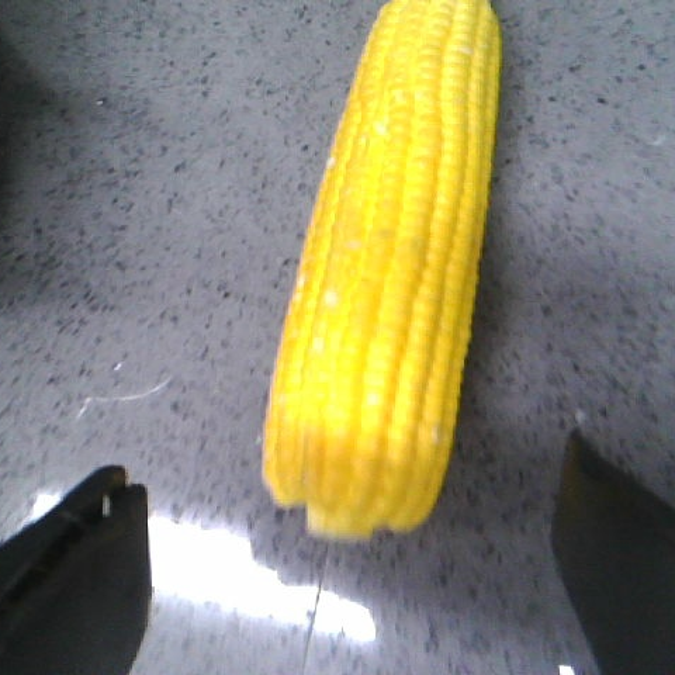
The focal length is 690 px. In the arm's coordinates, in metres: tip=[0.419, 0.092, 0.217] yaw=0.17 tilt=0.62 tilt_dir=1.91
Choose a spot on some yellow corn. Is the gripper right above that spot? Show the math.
Yellow corn: pixel (364, 387)
Going straight down, the gripper lands at: (380, 507)
Gap right in the image ≈ -0.002 m
Gap up in the image ≈ 0.030 m
Image right, in the arm's axes = (cos(yaw), sin(yaw)) = (cos(0.17), sin(0.17)) = (0.986, 0.169)
Image up, in the arm's axes = (-sin(yaw), cos(yaw)) = (-0.169, 0.986)
Move = gap right × image right + gap up × image up = -0.002 × (0.986, 0.169) + 0.030 × (-0.169, 0.986) = (-0.007, 0.029) m
New position = tip + move = (0.419, 0.092) + (-0.007, 0.029) = (0.412, 0.121) m
Length of the move = √((-0.007)² + 0.029²) = 0.030 m
Lined up (within 0.02 m)? 0.030 ≥ 0.02, so no
